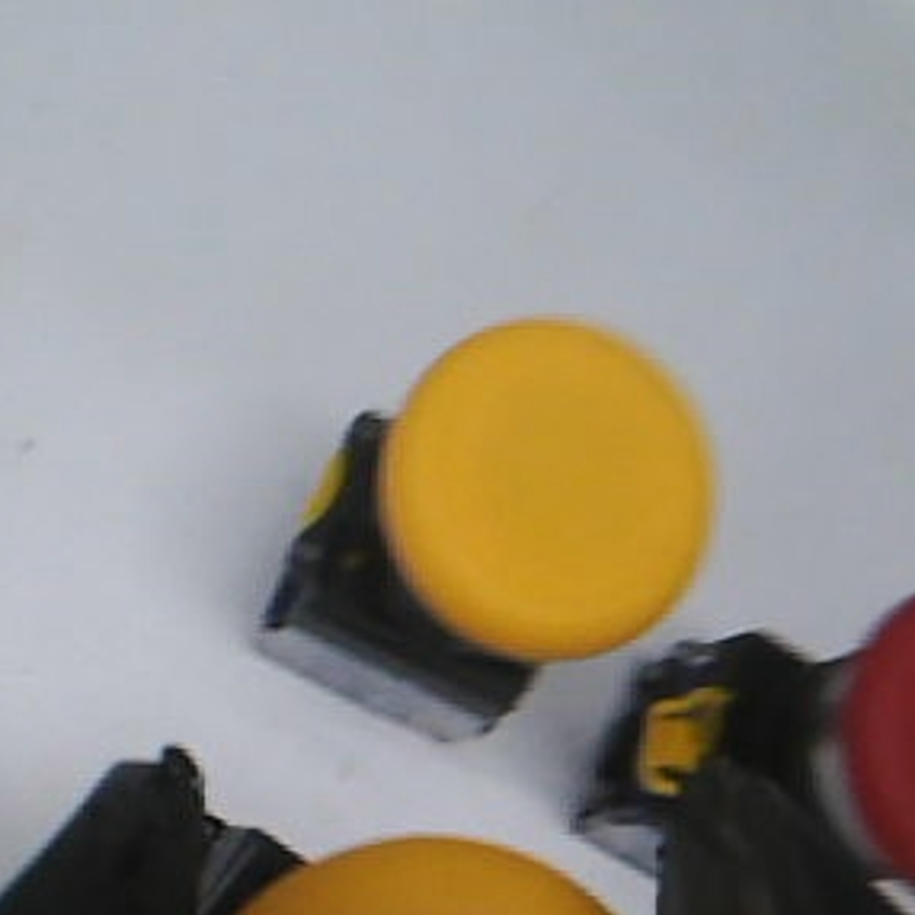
Q: 0.06 metres wide hole, the yellow button at <548, 478> pass or not
(Y/N)
A: Y
Q: What's the z-distance of the yellow button at <548, 478> from the camera? Tell me briefly.
A: That's 0.17 metres.
